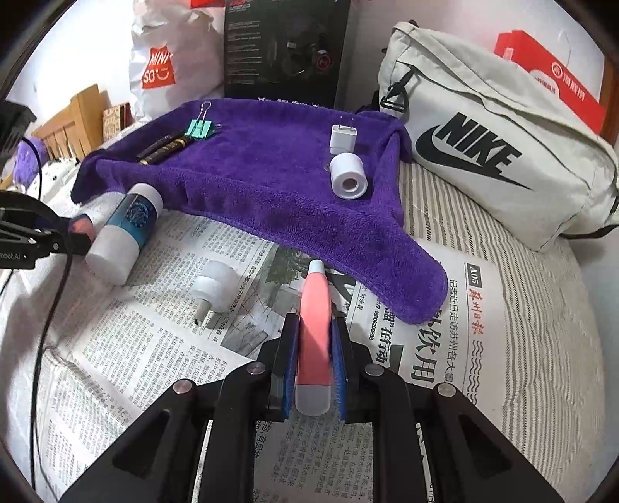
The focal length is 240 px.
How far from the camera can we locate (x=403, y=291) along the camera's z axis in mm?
125

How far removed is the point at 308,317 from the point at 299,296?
0.021m

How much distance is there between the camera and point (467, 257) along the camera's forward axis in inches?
6.41

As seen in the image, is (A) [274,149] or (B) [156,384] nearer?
(B) [156,384]

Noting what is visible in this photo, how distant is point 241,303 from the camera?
0.432 feet

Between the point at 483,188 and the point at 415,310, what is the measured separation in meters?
0.189

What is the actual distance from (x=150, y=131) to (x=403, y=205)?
1.117ft

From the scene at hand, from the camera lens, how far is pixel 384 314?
135 mm

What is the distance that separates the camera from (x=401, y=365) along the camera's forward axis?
116 mm

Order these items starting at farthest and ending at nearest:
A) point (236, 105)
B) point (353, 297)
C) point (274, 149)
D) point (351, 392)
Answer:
point (236, 105), point (274, 149), point (353, 297), point (351, 392)

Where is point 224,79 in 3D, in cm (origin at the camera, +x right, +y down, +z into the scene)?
(-16.1, -33.1, 31.0)

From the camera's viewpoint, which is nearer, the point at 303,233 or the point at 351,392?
the point at 351,392

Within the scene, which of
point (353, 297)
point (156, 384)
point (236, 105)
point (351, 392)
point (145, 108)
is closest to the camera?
point (351, 392)

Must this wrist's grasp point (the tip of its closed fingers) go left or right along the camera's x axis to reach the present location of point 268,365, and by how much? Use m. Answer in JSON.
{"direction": "left", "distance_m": 0.019}

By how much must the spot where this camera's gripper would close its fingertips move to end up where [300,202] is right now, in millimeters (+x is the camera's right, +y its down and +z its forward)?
(-9, -71, 4)

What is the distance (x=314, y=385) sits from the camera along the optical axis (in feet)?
0.338

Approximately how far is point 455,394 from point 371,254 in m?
0.088

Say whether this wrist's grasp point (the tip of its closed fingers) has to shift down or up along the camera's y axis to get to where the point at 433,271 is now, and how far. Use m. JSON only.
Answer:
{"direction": "up", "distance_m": 0.032}

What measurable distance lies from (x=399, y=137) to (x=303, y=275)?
8.07 inches

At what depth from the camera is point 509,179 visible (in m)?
0.174

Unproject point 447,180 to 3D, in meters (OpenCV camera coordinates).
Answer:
(0.162, -0.100, 0.244)

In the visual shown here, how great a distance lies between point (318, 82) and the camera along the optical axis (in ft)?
0.958

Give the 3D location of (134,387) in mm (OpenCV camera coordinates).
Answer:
(-98, 67, 88)

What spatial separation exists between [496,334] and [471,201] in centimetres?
17.8

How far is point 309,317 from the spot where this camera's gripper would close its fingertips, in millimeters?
13

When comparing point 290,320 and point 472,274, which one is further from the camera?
point 472,274

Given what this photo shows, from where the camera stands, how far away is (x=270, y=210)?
14.0cm
